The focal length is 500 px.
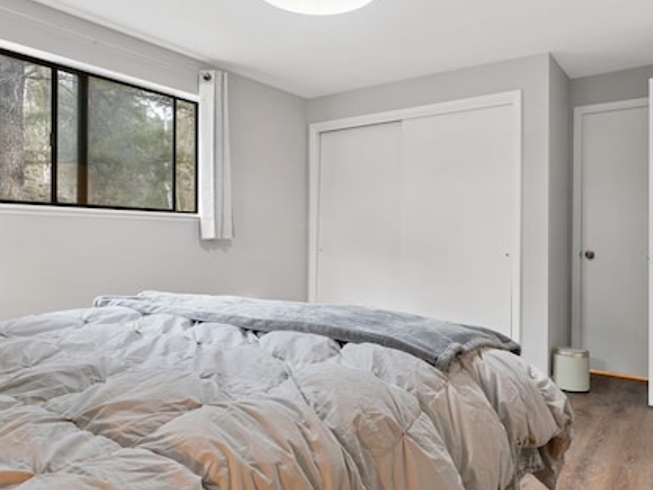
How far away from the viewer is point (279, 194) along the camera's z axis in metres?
4.43

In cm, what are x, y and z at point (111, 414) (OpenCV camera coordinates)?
(-39, 30, 89)

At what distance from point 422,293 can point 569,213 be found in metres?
1.36

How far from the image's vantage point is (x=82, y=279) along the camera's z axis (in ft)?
9.89

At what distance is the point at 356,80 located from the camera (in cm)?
419

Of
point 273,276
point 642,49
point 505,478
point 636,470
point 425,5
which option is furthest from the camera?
point 273,276

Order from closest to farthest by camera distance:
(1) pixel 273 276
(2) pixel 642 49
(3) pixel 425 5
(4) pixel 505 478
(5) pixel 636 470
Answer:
(4) pixel 505 478
(5) pixel 636 470
(3) pixel 425 5
(2) pixel 642 49
(1) pixel 273 276

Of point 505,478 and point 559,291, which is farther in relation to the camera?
point 559,291

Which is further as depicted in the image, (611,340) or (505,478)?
(611,340)

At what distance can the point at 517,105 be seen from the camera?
11.8 ft

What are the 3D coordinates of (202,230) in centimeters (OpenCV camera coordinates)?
(-92, -10, 368)

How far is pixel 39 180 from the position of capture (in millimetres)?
2922

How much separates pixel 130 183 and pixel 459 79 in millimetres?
2559

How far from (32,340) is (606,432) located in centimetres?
275

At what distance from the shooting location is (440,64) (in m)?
3.78

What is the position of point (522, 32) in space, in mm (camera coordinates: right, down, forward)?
(1240, -1351, 3166)

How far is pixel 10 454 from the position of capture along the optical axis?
0.73 m

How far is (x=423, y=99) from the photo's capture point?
4.04 meters

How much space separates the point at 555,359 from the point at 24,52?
153 inches

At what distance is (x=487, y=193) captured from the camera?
375cm

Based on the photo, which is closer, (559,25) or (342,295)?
(559,25)

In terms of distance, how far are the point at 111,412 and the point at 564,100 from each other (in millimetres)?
4019

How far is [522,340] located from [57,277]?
3.08 metres
